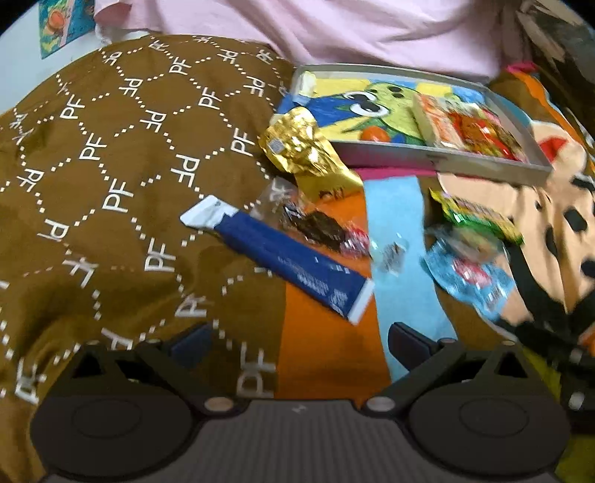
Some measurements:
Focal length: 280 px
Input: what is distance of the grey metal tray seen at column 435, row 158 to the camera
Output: 25 centimeters
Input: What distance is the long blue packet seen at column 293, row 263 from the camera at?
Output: 21 centimeters
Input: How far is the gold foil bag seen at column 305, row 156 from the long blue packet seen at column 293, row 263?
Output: 11 centimeters
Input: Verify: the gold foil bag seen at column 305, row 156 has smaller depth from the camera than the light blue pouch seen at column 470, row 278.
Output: No
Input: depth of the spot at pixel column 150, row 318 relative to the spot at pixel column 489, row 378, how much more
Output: 11 centimeters
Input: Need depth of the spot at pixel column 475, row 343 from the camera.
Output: 17 centimeters
